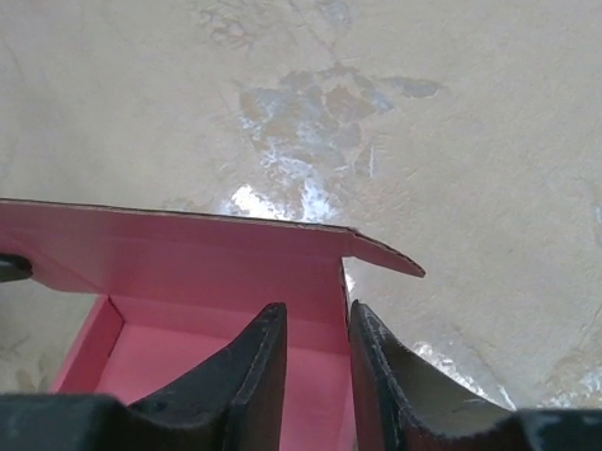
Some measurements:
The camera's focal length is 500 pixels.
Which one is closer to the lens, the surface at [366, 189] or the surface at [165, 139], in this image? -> The surface at [366, 189]
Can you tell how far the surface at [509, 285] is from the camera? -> About 22.9 centimeters
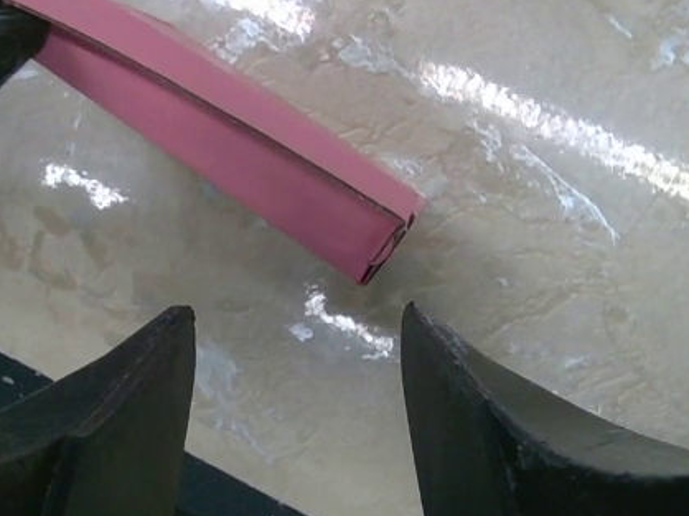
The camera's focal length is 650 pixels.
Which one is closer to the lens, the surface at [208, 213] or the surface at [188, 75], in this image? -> The surface at [188, 75]
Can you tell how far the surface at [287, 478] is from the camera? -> About 27.5 centimeters
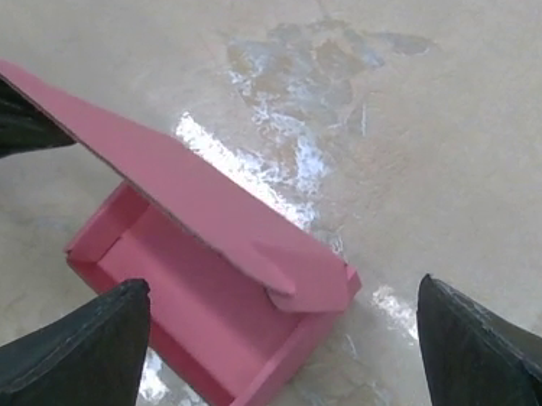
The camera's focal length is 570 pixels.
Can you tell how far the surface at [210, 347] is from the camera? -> About 28.3 centimeters
